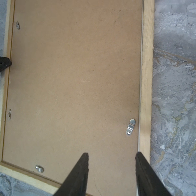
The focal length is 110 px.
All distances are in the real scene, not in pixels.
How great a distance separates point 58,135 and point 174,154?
19.8 centimetres

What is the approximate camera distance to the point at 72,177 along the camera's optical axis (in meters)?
0.070

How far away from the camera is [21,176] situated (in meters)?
0.258

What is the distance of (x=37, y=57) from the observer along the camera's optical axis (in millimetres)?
254

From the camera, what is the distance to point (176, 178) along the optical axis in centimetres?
13.5

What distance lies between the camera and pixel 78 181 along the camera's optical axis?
7.0 cm

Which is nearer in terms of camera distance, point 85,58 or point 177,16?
point 177,16

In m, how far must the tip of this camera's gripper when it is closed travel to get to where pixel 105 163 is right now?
0.101

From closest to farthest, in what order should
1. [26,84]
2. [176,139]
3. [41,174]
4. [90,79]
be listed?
[176,139] → [90,79] → [41,174] → [26,84]

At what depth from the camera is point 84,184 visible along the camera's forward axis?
82 mm

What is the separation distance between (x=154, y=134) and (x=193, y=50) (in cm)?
12.1

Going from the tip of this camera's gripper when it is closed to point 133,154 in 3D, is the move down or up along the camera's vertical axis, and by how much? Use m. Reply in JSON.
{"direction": "down", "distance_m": 0.031}

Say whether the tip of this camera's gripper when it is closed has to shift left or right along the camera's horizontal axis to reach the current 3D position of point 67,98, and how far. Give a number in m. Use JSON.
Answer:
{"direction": "left", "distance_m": 0.067}

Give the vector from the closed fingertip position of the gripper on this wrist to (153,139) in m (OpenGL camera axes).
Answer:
(0.069, -0.008, -0.056)

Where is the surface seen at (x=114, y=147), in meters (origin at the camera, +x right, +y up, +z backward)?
(0.028, -0.075, -0.175)

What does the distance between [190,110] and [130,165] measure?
114 mm

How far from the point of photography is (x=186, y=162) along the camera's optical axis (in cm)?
13.1

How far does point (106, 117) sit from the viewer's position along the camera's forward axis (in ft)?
0.599

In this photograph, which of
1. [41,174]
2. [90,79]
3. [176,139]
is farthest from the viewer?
[41,174]

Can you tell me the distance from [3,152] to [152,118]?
35.3 centimetres

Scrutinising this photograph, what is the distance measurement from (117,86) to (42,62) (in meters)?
0.172

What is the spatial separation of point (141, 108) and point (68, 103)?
0.135m

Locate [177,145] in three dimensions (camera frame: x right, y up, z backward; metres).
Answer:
(0.108, -0.060, -0.136)

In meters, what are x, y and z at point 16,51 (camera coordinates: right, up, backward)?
(-0.189, 0.102, -0.285)

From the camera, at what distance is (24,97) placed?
0.270 m

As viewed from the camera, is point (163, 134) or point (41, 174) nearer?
point (163, 134)
